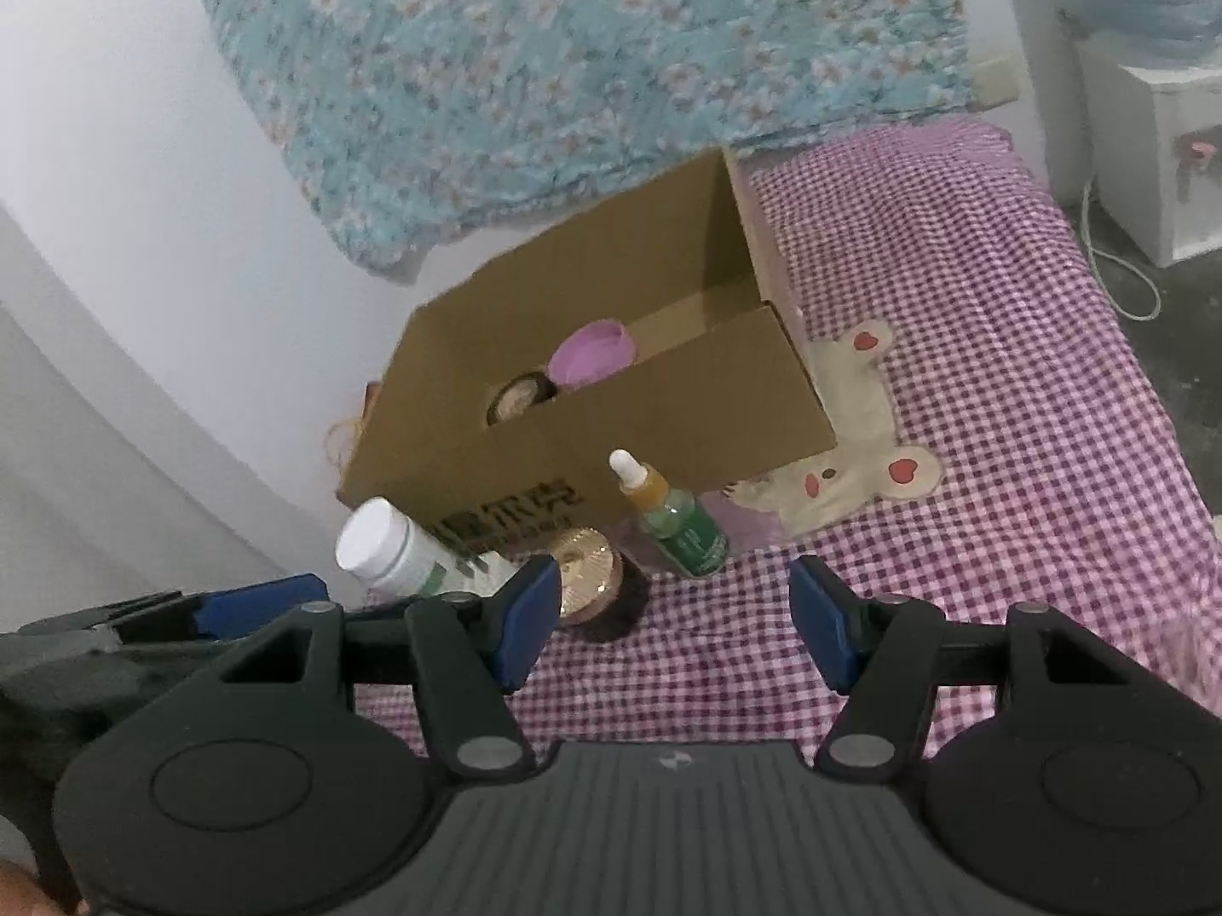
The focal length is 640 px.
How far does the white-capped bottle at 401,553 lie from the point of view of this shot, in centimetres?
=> roughly 33.4 centimeters
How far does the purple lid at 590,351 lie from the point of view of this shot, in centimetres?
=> roughly 50.4 centimeters
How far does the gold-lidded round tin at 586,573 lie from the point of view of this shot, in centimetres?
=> roughly 32.0 centimeters
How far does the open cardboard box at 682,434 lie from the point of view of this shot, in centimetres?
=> roughly 33.5 centimeters
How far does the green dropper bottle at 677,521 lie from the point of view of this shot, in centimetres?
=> roughly 30.4 centimeters
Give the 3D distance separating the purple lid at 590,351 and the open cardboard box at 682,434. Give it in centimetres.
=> roughly 19.3 centimeters
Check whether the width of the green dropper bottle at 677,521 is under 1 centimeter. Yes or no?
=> no
